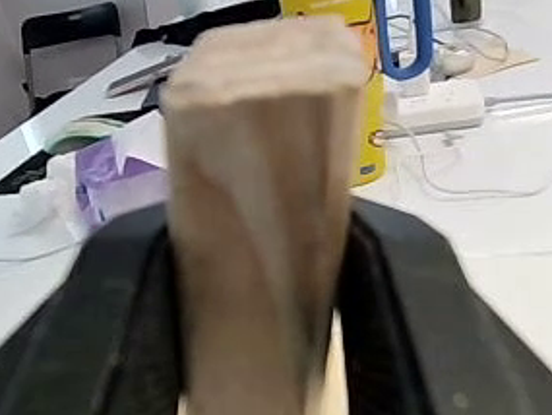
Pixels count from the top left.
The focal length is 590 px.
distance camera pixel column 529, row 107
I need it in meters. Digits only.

0.646

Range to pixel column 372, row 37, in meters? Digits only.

0.509

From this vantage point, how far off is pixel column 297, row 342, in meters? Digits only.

0.082

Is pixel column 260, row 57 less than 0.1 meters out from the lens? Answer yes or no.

Yes

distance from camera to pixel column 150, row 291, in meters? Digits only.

0.070

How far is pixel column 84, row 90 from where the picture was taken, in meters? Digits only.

1.151

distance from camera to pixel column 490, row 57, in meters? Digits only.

0.804

